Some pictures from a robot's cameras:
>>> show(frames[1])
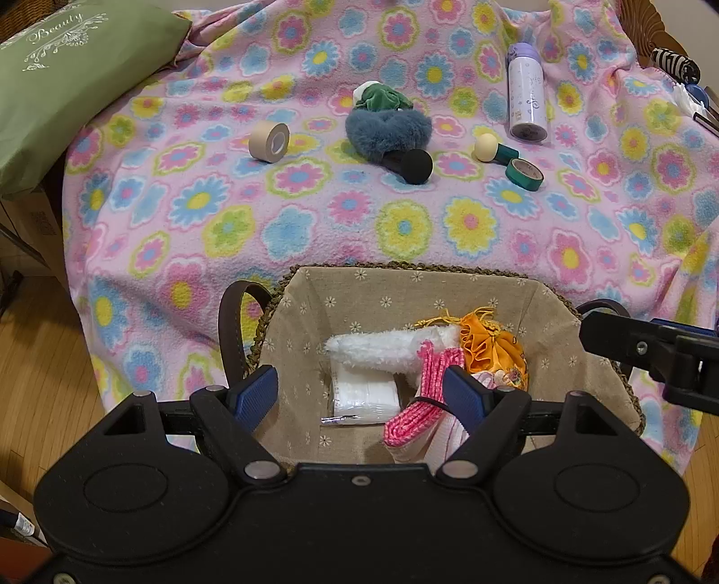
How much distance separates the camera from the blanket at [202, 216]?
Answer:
That's 11.6 inches.
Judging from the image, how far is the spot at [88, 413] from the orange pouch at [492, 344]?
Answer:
About 40.6 inches, straight-line.
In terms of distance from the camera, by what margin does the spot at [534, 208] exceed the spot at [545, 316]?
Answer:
Depth difference is 2.5 inches.
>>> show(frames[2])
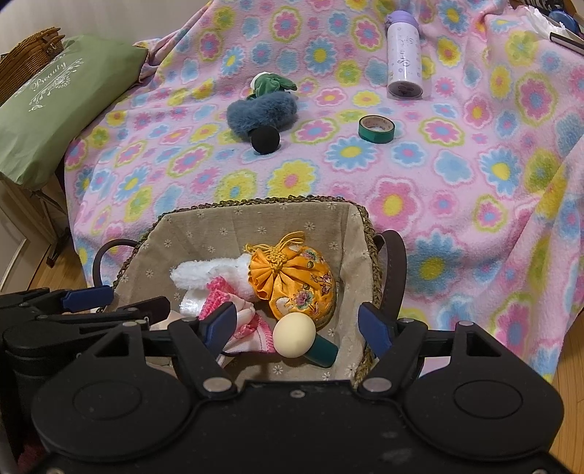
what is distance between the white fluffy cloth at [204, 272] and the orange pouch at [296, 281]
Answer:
Estimated: 3.5 inches.
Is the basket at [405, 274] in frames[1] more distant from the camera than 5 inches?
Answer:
yes
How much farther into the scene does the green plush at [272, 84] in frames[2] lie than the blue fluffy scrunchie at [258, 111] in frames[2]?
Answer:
About 2.7 inches.
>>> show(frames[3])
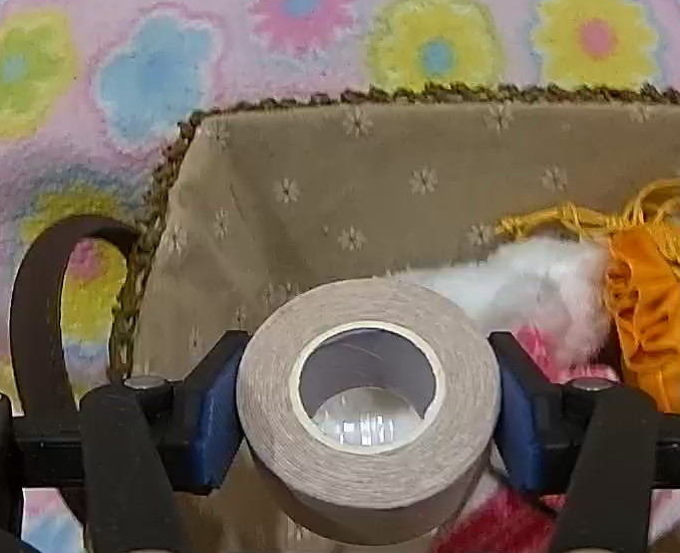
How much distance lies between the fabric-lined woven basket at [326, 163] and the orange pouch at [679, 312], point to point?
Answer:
Approximately 4.9 inches.
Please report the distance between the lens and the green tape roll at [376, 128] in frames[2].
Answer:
Estimated at 12.7 inches.
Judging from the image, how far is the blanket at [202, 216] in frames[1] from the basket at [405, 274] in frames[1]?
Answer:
My estimate is 7.9 inches.
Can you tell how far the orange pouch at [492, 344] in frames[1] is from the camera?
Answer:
Close to 9.4 inches.
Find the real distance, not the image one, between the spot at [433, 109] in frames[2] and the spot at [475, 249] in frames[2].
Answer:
Straight line: 10.4 inches.
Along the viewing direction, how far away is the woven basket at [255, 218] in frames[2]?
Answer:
Roughly 10.8 inches.
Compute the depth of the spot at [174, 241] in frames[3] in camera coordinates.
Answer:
About 8.2 inches from the camera.
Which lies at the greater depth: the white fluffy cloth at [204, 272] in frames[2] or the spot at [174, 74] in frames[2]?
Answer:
The spot at [174, 74] in frames[2] is further away.
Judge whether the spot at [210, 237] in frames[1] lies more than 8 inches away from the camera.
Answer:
yes
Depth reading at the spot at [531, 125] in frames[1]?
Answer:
Maybe 16.6 inches.
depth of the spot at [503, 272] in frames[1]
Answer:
11.0 inches or so.
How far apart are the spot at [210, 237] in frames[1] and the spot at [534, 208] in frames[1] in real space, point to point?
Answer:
Looks like 13.1 inches.
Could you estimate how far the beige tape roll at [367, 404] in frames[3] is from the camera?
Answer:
Approximately 5.6 inches.
